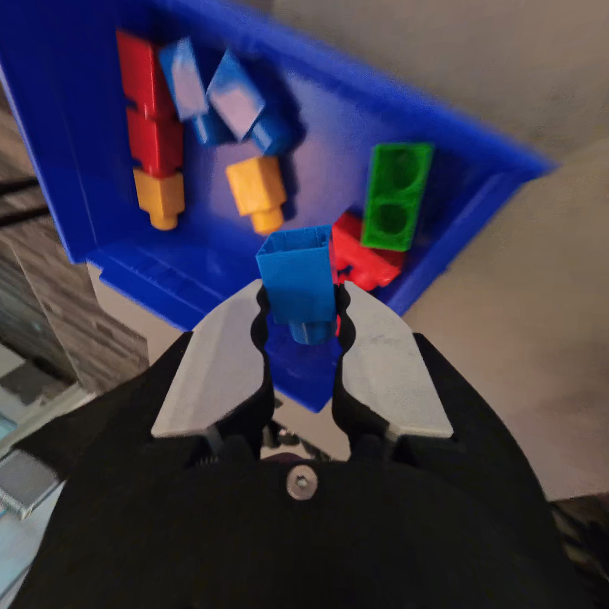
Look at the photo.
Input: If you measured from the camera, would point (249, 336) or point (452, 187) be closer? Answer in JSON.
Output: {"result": "point (249, 336)"}
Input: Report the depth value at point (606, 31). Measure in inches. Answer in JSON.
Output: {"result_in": 4.9}
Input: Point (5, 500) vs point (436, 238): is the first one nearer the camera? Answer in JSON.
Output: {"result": false}
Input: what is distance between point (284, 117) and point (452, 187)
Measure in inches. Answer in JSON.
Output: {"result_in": 5.3}
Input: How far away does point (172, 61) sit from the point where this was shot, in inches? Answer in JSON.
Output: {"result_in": 6.9}
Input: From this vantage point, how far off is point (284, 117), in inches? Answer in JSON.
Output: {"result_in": 7.7}
